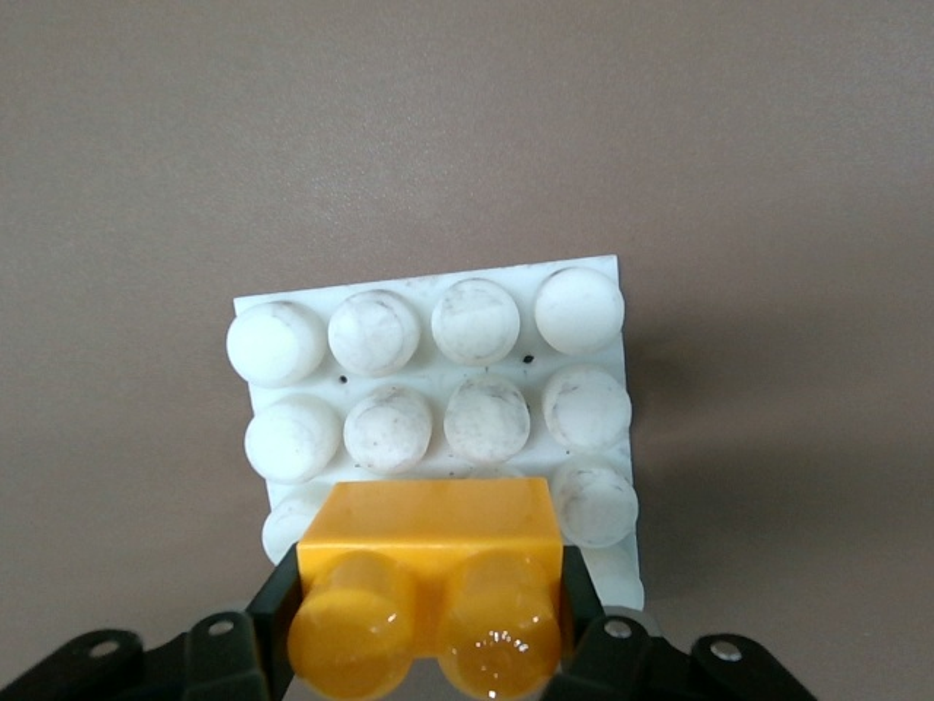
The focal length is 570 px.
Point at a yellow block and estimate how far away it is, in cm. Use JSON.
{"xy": [435, 568], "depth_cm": 13.1}
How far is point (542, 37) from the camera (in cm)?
17.9
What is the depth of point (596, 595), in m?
0.128
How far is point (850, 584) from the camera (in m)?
0.207
